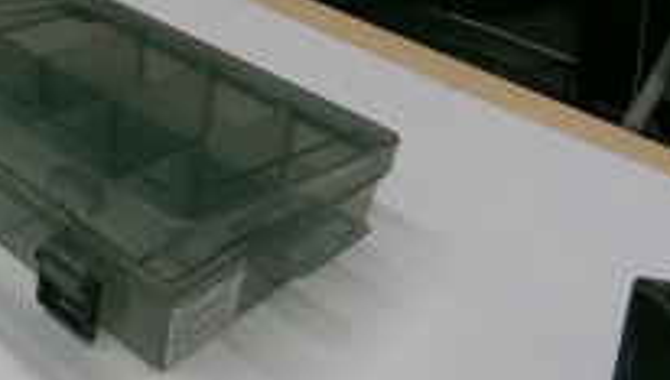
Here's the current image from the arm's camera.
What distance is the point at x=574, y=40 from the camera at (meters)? 2.218 m
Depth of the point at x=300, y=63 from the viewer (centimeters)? 45.9 cm
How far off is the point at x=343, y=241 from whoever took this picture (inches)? 9.7 in
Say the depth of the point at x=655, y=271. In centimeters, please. 33.9 cm
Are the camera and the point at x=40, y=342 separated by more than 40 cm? no
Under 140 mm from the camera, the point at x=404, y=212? no
